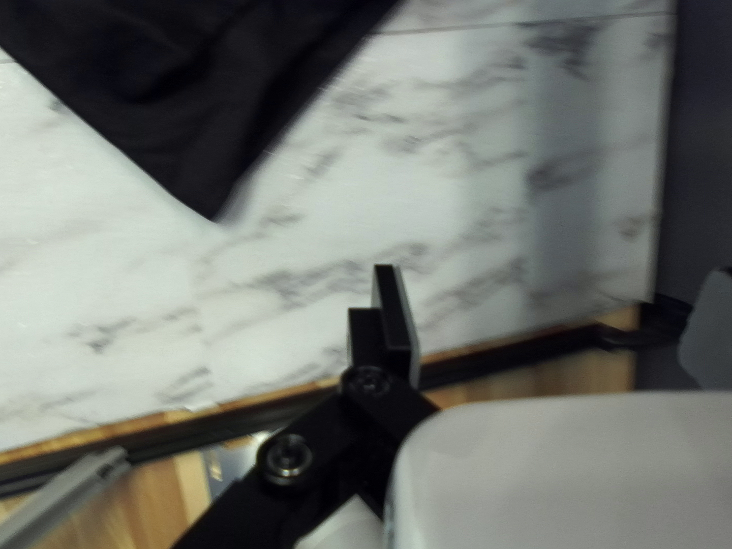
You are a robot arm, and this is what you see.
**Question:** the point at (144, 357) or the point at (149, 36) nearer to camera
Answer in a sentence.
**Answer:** The closer one is the point at (149, 36).

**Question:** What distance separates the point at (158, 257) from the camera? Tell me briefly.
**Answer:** 39.6 cm.

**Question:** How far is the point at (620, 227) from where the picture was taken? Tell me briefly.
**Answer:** Depth: 55.3 cm.

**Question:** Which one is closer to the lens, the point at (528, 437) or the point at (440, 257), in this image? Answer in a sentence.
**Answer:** The closer one is the point at (528, 437).

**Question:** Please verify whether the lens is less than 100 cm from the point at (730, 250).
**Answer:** Yes

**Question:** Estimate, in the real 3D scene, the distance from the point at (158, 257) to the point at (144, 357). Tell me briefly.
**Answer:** About 8.2 cm apart.

